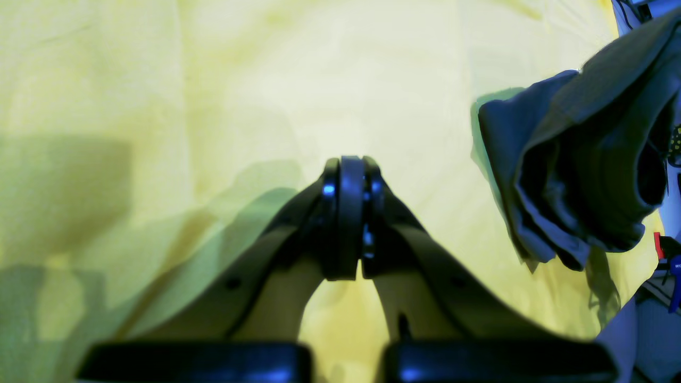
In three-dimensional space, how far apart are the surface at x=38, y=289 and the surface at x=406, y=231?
Around 12.6 cm.
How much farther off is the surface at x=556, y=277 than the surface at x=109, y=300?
I'd say 18.9 cm.
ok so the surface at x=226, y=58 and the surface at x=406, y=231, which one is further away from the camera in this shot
The surface at x=226, y=58 is farther.
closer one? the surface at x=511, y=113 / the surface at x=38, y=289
The surface at x=38, y=289 is closest.
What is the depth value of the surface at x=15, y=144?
That's 10.0 cm.
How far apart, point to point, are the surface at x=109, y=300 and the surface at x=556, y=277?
About 36.1 cm, straight-line.
